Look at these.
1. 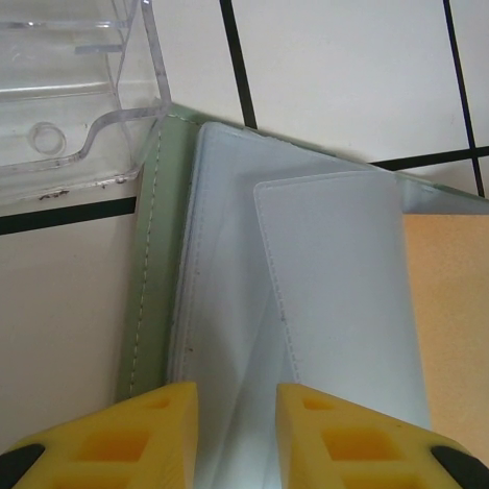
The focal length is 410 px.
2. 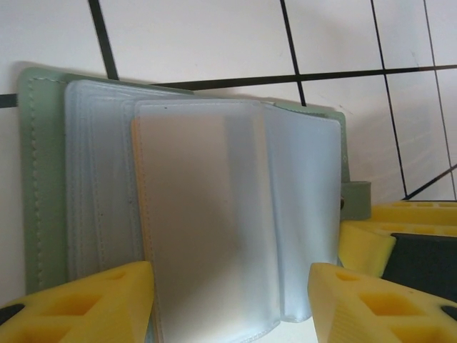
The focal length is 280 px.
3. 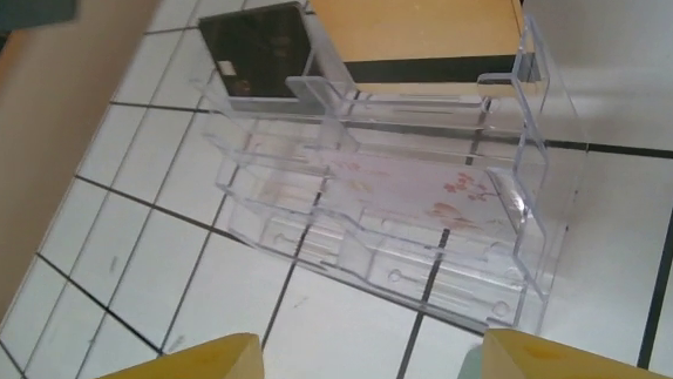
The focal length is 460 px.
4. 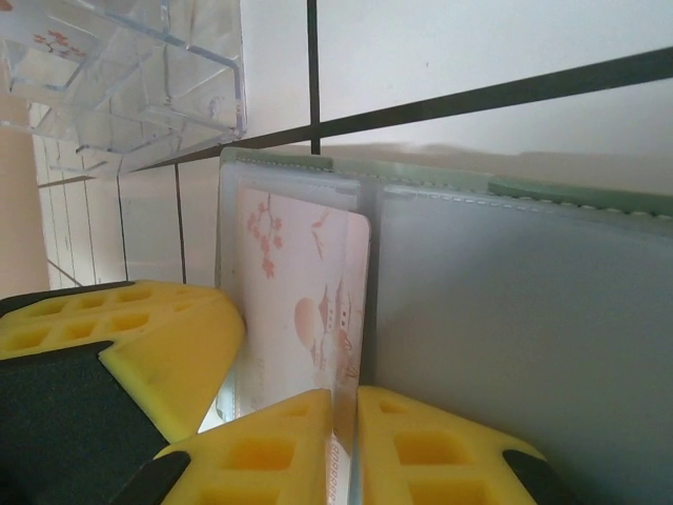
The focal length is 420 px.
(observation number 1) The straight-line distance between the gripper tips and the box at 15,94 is 8.5 centimeters.
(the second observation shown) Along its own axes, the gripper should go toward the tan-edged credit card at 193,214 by 1.4 centimeters left and 1.1 centimeters up.
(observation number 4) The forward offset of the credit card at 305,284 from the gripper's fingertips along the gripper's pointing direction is 2.2 centimeters.
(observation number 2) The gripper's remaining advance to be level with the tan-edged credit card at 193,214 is 1.9 centimeters.
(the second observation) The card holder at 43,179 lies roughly 6.6 centimeters from the fingertips.
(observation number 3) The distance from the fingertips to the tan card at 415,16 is 12.4 centimeters.
